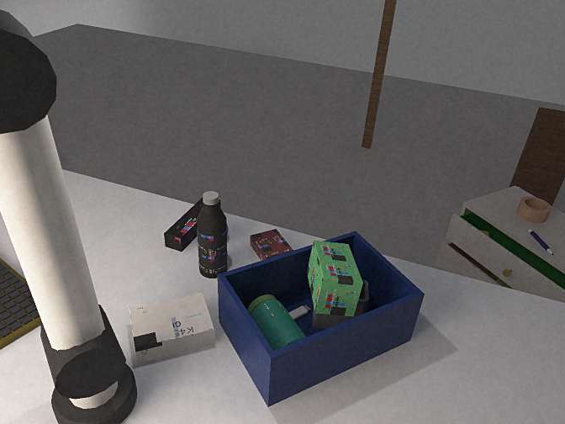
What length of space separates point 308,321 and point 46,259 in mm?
510

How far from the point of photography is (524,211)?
174.2 cm

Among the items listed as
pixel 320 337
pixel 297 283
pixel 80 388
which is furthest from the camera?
pixel 297 283

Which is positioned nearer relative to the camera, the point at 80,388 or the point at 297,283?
the point at 80,388

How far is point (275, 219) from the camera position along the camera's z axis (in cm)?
282.7

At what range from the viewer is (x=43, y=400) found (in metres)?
0.746

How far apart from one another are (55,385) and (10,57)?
0.421m

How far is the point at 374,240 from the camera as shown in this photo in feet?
8.881

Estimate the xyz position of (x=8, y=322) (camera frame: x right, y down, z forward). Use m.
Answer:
(-0.488, 0.197, 0.849)

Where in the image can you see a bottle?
[212,237]

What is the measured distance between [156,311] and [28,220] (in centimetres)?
39.2

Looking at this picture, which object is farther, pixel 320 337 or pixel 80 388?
pixel 320 337

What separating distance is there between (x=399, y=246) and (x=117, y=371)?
7.185 feet

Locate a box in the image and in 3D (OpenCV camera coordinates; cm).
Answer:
(184, 229), at (-22.0, 3.9, 106.7)

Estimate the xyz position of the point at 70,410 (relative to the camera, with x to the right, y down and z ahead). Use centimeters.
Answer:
(-31.1, 29.1, 69.8)

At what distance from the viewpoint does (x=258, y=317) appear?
834 millimetres

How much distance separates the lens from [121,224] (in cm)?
113.4

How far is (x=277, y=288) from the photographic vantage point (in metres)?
0.917

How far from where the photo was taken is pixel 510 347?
88.4cm
